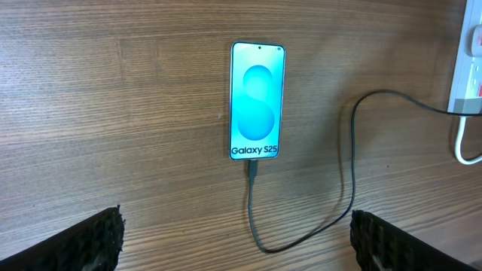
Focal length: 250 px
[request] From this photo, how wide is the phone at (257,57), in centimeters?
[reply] About 7 cm
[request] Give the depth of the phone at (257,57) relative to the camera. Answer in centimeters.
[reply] About 30 cm
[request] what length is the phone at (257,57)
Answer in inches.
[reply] About 6 in
